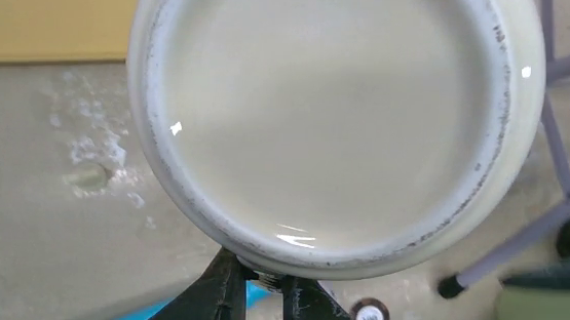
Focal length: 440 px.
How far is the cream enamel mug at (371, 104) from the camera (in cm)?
8.5
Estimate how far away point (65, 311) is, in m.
0.354
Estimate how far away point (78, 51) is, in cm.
35.8
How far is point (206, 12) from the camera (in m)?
0.082
